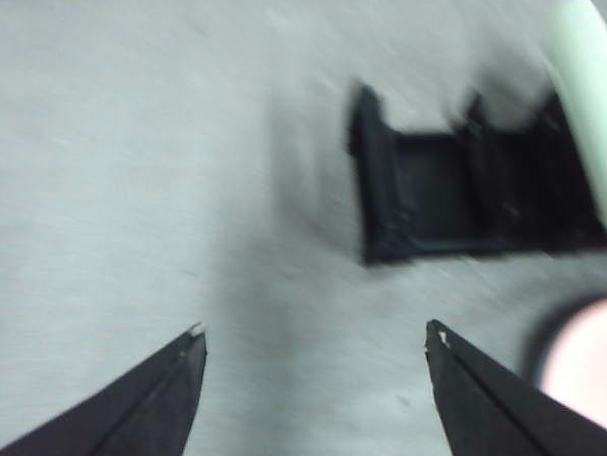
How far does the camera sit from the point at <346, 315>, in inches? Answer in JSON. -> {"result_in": 14.0}
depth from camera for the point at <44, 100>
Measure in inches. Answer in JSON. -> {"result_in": 16.5}
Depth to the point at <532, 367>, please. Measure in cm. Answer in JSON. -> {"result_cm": 34.8}
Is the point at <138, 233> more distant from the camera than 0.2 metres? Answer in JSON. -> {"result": true}
